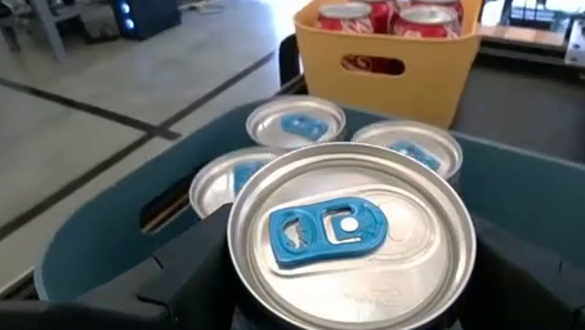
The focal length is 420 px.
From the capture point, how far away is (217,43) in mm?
3044

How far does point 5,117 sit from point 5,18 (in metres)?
1.171

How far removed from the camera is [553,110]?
469mm

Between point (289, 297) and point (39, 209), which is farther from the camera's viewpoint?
point (39, 209)

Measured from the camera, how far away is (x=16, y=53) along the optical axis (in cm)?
313.3

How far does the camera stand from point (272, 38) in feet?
10.087

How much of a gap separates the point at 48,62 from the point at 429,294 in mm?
3455

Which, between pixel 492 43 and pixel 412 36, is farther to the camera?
pixel 492 43

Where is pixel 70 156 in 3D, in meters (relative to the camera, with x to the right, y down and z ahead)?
(-1.039, -0.040, 1.977)

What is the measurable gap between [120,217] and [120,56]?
3093 millimetres

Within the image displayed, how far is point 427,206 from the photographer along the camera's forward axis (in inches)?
3.52

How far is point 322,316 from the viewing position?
0.236 feet

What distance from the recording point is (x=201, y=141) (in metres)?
0.252

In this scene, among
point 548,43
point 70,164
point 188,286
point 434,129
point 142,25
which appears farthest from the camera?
point 142,25

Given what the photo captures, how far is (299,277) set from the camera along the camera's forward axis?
0.078 m

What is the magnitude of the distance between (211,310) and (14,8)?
12.506 ft

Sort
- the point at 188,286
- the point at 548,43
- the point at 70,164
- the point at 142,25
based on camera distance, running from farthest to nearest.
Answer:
the point at 142,25, the point at 70,164, the point at 548,43, the point at 188,286

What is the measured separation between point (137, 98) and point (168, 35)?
3.355ft

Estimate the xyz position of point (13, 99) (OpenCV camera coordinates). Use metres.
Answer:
(-1.663, -0.389, 2.515)

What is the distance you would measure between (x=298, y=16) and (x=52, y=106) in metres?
2.424

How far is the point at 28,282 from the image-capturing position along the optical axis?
11.86 inches

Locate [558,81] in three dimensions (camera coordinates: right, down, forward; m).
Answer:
(0.344, -0.107, 0.522)

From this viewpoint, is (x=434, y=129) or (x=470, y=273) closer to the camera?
(x=470, y=273)
